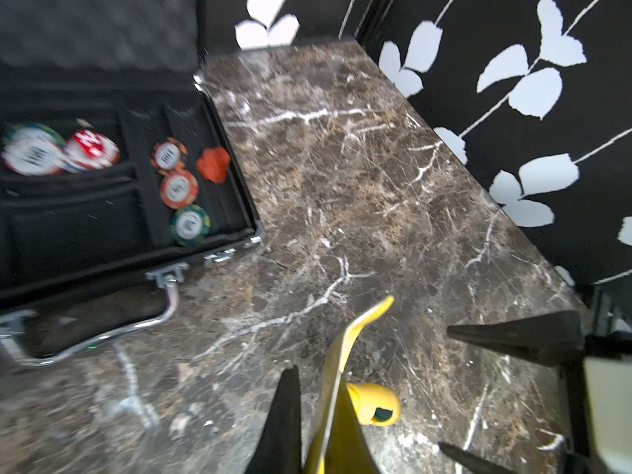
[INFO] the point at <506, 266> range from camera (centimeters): 47.3
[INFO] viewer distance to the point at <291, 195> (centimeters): 35.8
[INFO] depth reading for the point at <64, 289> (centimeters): 19.7
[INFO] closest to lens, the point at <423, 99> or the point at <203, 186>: point at <203, 186>
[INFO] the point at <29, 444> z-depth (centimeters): 18.4
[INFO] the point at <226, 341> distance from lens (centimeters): 25.7
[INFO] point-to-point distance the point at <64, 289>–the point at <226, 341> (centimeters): 13.2
